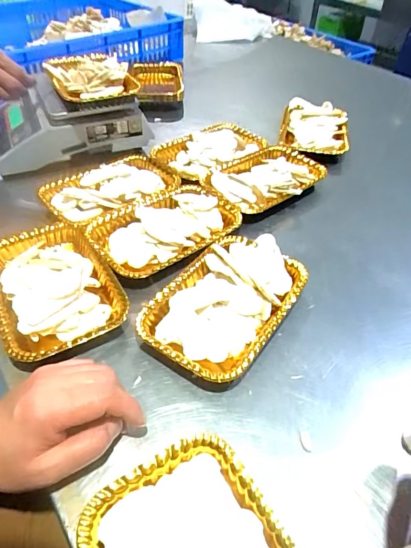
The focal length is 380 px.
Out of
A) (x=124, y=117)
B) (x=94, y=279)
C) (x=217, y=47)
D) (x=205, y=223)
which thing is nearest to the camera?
(x=94, y=279)

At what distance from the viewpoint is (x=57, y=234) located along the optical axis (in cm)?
49.0

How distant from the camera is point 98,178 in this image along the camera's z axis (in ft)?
1.833

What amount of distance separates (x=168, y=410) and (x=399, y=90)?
1.236 m

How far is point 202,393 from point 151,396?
0.152 ft

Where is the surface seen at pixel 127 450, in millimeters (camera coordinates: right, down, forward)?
(-64, 144, 311)

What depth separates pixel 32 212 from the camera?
53.7cm

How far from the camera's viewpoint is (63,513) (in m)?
0.284

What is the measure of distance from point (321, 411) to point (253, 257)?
183 millimetres

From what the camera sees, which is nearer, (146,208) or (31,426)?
(31,426)

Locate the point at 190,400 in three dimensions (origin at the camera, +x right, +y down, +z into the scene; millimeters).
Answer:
(-13, 114, 343)

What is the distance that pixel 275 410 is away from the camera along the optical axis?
0.341 metres

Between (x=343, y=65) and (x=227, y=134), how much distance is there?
78.7cm

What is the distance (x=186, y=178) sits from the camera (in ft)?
1.889

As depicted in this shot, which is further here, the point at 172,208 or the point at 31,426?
the point at 172,208

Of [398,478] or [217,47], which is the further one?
[217,47]

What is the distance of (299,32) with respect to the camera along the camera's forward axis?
1.689 metres

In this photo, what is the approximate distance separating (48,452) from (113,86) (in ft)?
1.739

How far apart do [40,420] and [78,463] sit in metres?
0.045

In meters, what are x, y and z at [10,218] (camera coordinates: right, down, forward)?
(-0.273, -0.077, 0.535)

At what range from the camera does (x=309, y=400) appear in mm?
349

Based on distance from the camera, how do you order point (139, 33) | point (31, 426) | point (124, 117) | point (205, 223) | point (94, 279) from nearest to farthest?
1. point (31, 426)
2. point (94, 279)
3. point (205, 223)
4. point (124, 117)
5. point (139, 33)

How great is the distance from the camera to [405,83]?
3.839 ft
